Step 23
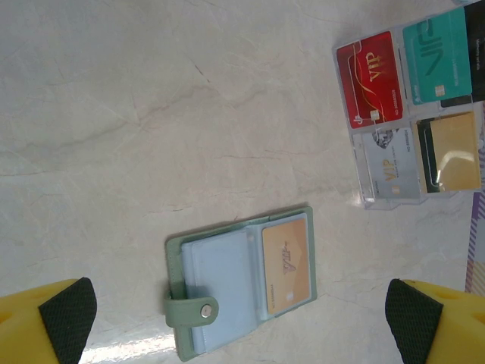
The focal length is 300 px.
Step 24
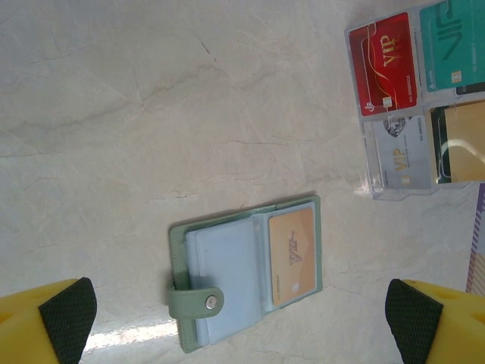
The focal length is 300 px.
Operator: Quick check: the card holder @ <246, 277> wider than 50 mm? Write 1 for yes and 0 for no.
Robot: 1
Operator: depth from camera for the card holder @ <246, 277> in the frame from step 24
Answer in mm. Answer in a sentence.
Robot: Relative to the camera, the card holder @ <246, 277> in the frame from step 24 sits at a depth of 252 mm.
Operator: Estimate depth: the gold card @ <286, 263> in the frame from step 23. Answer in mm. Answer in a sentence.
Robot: From the look of it, the gold card @ <286, 263> in the frame from step 23 is 293 mm from the camera.
